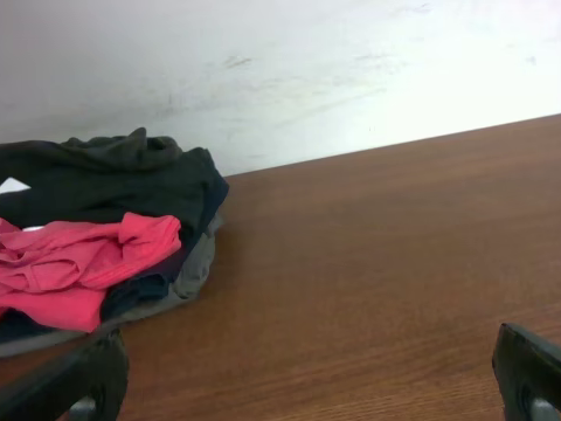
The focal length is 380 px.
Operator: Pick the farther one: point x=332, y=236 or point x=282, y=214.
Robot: Point x=282, y=214.
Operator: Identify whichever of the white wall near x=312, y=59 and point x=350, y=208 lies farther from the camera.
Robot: The white wall near x=312, y=59.
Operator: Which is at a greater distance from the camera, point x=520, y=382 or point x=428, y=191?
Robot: Point x=428, y=191.
